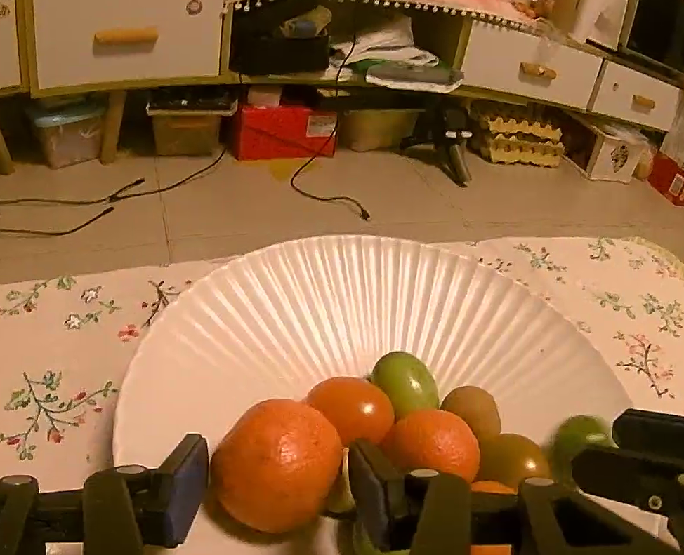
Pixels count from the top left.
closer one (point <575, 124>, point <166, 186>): point <166, 186>
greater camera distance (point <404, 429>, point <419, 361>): point <419, 361>
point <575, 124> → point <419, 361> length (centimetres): 148.9
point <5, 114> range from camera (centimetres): 89.7
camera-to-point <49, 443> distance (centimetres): 17.9
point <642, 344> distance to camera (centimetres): 30.8
